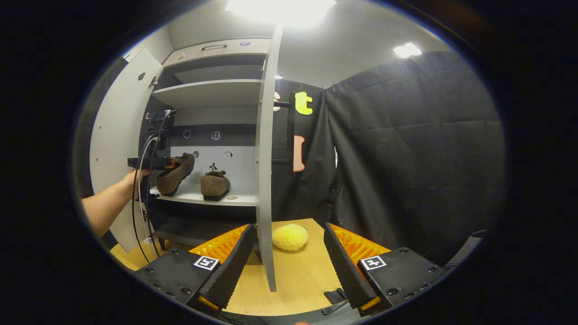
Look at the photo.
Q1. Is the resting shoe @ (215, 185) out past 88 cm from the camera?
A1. No

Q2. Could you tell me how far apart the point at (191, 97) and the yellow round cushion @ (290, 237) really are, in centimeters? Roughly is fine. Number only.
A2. 85

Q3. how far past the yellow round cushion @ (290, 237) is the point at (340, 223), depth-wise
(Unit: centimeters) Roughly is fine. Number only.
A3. 39

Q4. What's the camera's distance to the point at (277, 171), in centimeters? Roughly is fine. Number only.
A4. 103

